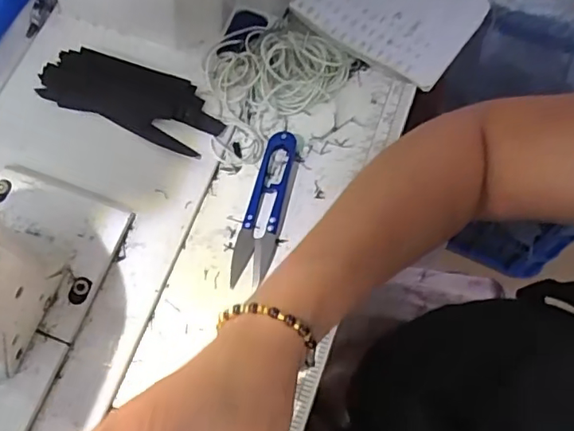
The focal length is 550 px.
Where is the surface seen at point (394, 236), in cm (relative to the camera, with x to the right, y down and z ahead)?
(5.7, 1.2, 31.0)

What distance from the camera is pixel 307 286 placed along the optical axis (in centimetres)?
27.1

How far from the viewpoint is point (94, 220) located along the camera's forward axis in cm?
36.1

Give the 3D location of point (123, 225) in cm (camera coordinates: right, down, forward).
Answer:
(-11.2, 0.7, 36.4)

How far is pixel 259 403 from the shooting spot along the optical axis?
216 mm

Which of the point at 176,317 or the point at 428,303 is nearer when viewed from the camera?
the point at 176,317

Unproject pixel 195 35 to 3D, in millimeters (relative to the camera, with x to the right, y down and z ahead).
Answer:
(-73, -140, 429)

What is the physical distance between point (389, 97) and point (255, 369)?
264 millimetres

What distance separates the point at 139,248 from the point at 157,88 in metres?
0.13

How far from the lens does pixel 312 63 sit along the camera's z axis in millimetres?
429

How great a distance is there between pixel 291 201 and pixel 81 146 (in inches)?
6.28

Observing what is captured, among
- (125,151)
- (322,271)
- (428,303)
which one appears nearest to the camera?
(322,271)

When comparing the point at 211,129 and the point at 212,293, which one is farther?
the point at 211,129

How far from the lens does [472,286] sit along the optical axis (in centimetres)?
57.7

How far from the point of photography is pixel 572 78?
69.3cm

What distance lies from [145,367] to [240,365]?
0.14 metres

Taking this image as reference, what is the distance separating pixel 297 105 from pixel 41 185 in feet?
0.65

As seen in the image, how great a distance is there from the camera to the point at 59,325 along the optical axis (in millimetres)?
330

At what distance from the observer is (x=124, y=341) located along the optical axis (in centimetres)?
33.8

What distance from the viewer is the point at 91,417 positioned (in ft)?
1.04

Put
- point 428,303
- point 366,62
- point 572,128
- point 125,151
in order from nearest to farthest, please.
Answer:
point 572,128
point 125,151
point 366,62
point 428,303

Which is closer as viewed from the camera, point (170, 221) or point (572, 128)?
point (572, 128)

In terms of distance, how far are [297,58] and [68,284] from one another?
0.24m
